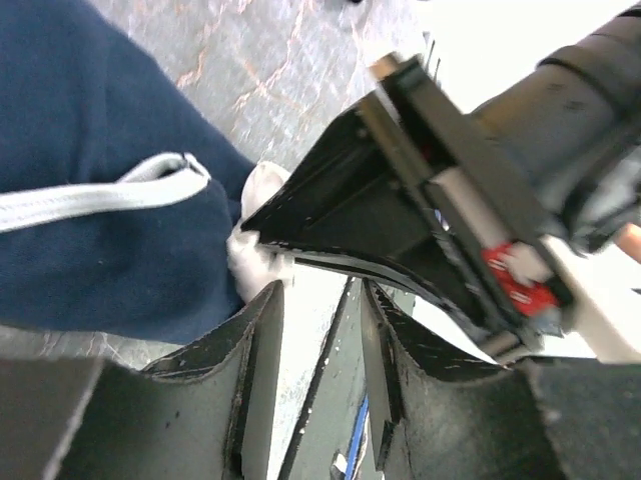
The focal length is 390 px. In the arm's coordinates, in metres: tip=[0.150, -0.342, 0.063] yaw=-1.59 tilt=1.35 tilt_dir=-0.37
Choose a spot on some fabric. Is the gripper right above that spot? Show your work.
Fabric: pixel (90, 107)
Spot straight below the gripper: (321, 290)
Error right in the picture ≈ -0.074 m
Error up in the picture ≈ 0.053 m
Picture right, in the arm's axes = (cos(yaw), sin(yaw)) = (cos(-1.59), sin(-1.59)) = (-0.019, -1.000)
Picture up, in the arm's axes = (-sin(yaw), cos(yaw)) = (1.000, -0.019)
Move = error right × picture right + error up × picture up = -0.074 × (-0.019, -1.000) + 0.053 × (1.000, -0.019) = (0.054, 0.073) m
Target = tip + move = (0.150, -0.342) + (0.054, 0.073) = (0.204, -0.269) m
Length of the move = √(0.054² + 0.073²) = 0.091 m
Lined up (within 0.02 m)? 0.091 ≥ 0.02, so no
